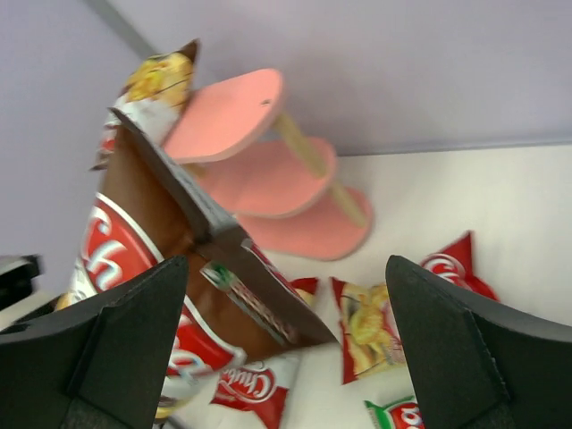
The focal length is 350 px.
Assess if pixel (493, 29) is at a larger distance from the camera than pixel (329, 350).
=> No.
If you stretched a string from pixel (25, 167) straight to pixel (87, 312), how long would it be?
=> I get 77.1 centimeters.
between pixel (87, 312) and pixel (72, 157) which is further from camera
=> Pixel (72, 157) lies farther out.
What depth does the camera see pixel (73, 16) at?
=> Maybe 72.3 centimeters.
